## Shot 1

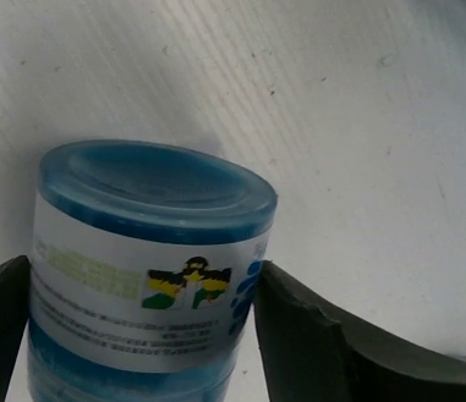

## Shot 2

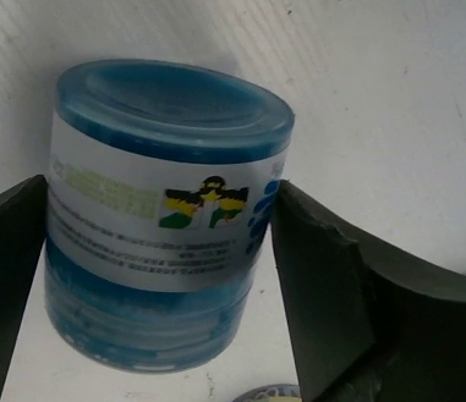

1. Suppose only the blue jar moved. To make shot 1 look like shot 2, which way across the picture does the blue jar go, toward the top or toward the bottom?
Toward the top
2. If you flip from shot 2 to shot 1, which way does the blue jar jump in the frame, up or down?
Down
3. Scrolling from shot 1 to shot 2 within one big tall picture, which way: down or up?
Down
